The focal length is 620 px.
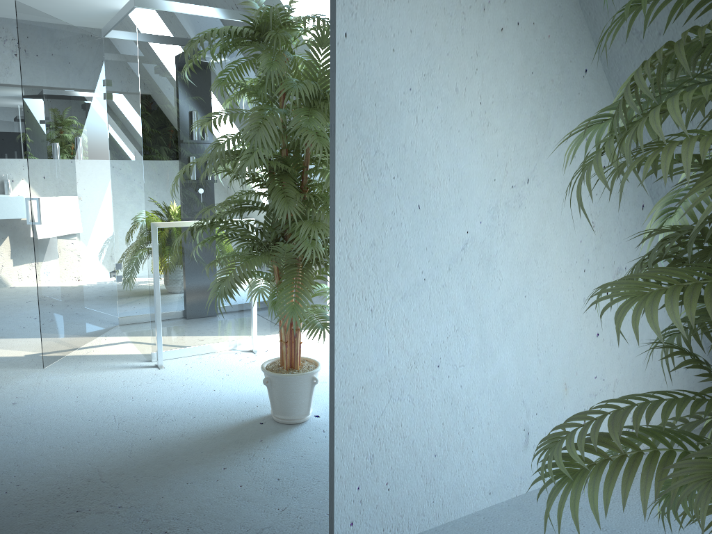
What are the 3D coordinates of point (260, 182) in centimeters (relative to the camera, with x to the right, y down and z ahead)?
(-25, -22, 159)

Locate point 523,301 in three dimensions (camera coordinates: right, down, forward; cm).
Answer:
(58, 12, 214)

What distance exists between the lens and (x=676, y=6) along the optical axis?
1189mm

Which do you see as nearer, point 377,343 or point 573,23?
point 377,343

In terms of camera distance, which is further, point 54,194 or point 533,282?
point 533,282

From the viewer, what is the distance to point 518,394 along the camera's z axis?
2.20 m

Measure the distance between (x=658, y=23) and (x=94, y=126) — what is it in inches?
66.1

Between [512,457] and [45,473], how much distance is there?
1.53 metres

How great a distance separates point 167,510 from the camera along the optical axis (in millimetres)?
1584

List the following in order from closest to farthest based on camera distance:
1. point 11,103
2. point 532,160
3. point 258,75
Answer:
point 11,103
point 258,75
point 532,160

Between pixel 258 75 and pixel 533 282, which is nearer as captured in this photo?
pixel 258 75

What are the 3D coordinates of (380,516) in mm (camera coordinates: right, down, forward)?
(78, 786, 1944)

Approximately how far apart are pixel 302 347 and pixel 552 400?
1.09m

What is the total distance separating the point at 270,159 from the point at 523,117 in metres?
0.90

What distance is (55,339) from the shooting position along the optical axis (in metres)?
1.39

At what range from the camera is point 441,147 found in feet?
6.10

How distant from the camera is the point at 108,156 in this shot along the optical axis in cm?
139

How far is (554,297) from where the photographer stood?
7.29ft

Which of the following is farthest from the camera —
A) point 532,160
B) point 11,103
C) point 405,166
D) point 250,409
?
point 532,160

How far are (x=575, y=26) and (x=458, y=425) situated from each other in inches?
55.2

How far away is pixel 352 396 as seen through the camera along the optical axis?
71.5 inches

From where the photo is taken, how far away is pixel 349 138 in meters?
1.69

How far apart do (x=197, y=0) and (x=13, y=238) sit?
678 mm
